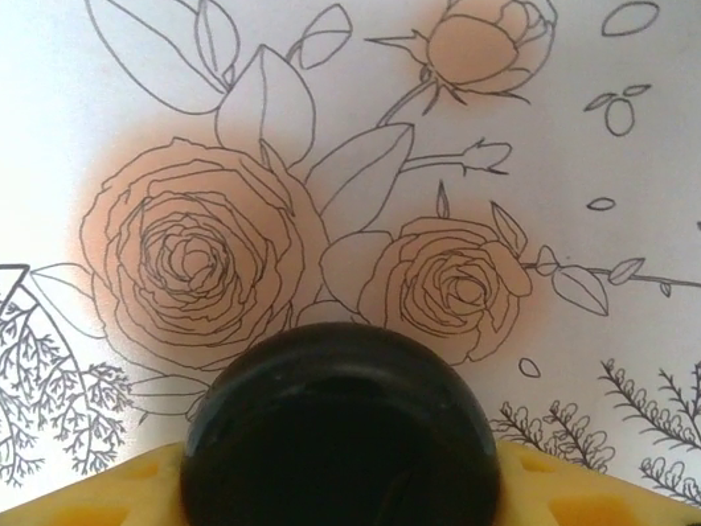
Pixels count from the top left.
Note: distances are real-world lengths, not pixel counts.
range the spot at (x=361, y=222) to the spot at (x=115, y=360):
4.9 cm
range the charging case @ (x=340, y=419) to the spot at (x=620, y=249):
5.4 cm
range the spot at (x=589, y=4) to the spot at (x=337, y=183):
4.5 cm
range the spot at (x=628, y=217) to the spot at (x=392, y=52):
4.6 cm
the spot at (x=628, y=217) camera range:
8.5 cm
viewer distance to the spot at (x=361, y=222):
8.4 cm
